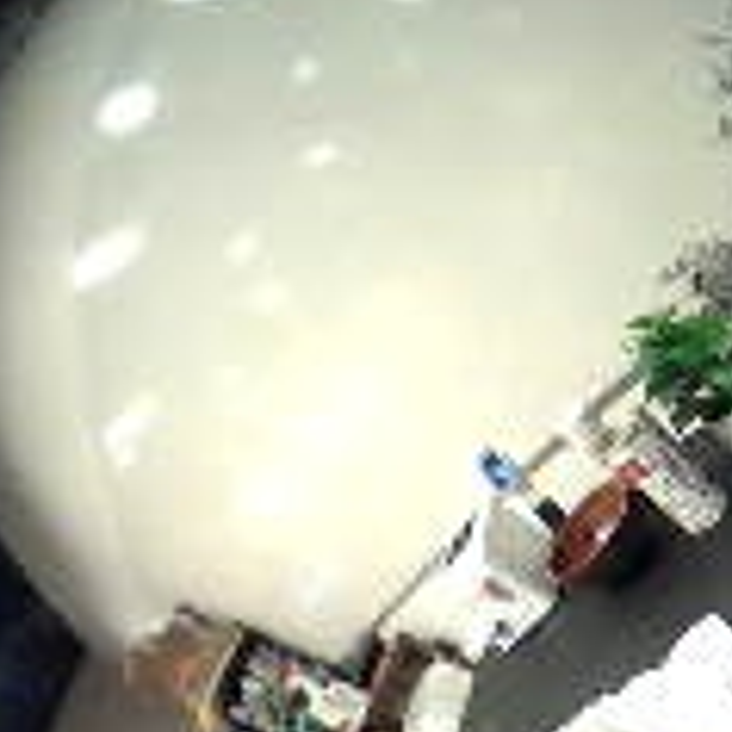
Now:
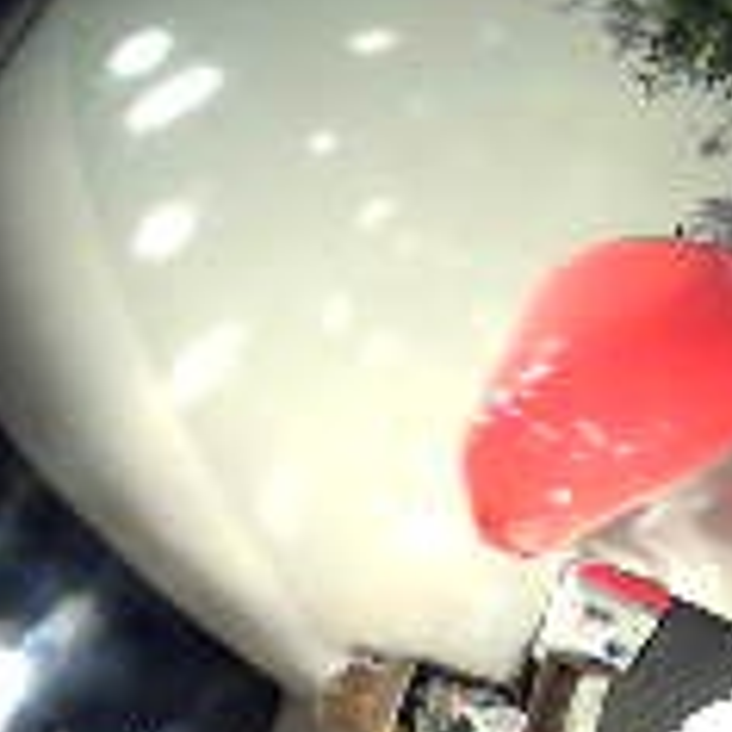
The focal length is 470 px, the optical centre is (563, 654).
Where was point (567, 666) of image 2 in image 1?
[417, 652]
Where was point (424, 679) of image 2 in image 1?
[252, 649]
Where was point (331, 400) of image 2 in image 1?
[250, 315]
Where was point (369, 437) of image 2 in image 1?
[274, 365]
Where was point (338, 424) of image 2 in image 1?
[245, 344]
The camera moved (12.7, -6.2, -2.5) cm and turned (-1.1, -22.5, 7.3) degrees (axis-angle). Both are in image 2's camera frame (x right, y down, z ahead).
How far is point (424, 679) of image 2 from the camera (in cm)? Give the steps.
Same point in image 1: (252, 649)
Lens distortion: too large to triangulate
Depth ≈ 271.4 cm
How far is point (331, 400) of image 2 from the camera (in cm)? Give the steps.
Same point in image 1: (250, 315)
Lens distortion: too large to triangulate
Depth ≈ 96.2 cm
